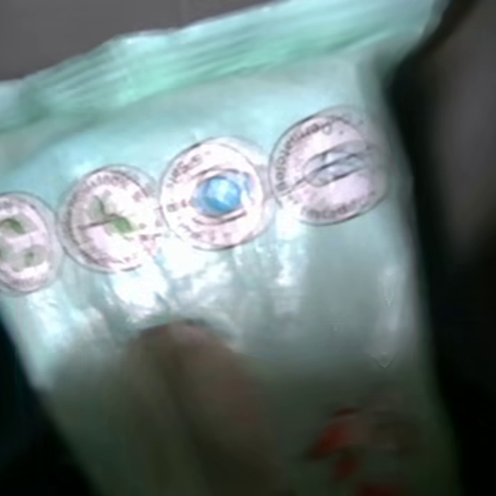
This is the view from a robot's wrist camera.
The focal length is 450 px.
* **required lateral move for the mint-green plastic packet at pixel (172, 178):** left
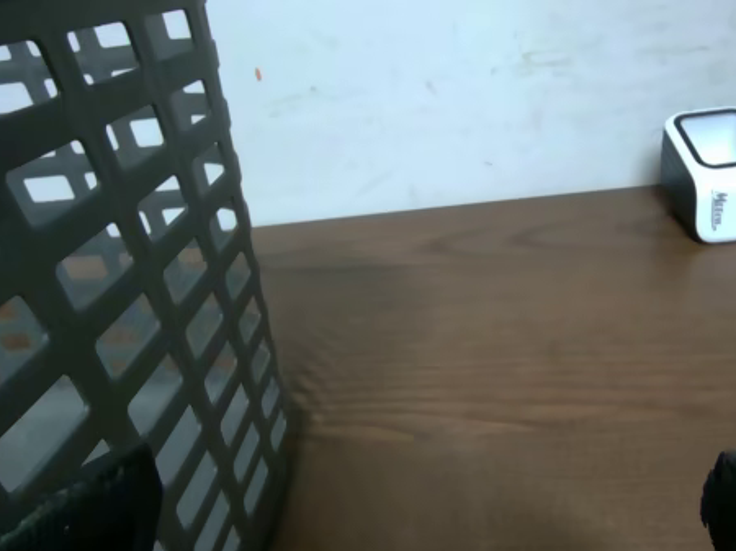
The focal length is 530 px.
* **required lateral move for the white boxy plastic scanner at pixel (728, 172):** right
